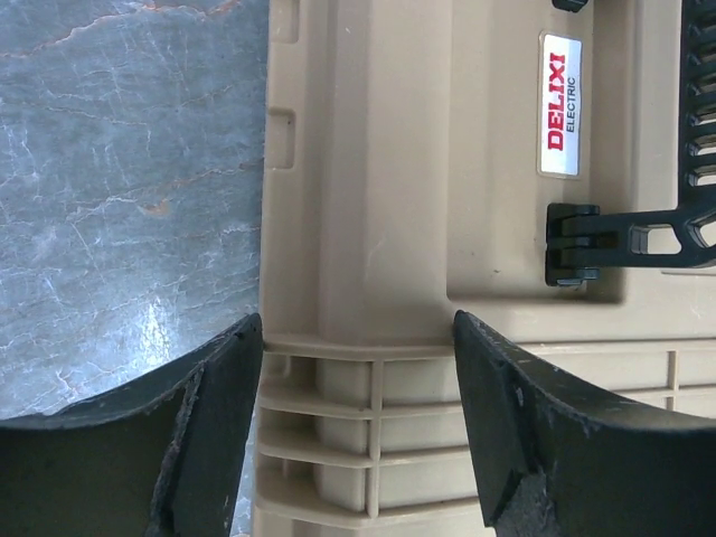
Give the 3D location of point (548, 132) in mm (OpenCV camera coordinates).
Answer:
(87, -65, 206)

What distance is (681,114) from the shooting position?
0.176m

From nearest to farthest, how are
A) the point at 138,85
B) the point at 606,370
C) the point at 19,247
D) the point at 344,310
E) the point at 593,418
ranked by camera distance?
1. the point at 593,418
2. the point at 344,310
3. the point at 606,370
4. the point at 19,247
5. the point at 138,85

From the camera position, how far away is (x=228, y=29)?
337 mm

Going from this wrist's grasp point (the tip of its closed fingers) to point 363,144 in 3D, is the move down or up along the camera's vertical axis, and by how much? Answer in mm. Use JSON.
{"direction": "up", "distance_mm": 62}

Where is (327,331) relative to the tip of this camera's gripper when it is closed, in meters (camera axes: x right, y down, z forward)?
(-0.011, 0.002, 0.003)

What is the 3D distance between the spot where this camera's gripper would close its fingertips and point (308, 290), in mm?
27

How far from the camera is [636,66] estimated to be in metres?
0.193

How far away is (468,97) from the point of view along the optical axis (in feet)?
0.633

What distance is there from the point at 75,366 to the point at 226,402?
26.6cm

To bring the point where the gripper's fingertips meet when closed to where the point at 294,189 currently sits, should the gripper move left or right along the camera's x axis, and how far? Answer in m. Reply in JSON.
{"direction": "left", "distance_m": 0.024}

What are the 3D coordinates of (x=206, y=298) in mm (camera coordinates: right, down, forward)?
(-121, 22, 333)

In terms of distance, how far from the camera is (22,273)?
299mm

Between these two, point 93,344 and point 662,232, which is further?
point 93,344

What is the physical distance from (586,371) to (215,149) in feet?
0.956

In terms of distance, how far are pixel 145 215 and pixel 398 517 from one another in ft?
0.905

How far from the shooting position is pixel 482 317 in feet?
0.543

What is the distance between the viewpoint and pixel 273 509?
0.146m

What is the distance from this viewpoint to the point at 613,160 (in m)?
0.200

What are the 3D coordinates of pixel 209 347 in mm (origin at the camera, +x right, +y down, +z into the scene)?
(-40, 20, 114)

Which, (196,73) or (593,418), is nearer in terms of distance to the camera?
(593,418)

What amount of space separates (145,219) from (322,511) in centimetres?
25.9

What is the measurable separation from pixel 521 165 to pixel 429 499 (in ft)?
0.480

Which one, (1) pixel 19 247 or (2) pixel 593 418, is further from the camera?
(1) pixel 19 247

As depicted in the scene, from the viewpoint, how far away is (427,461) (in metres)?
0.149

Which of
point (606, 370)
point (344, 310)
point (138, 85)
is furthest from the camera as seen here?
point (138, 85)

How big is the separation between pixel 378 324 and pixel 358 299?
0.011 meters
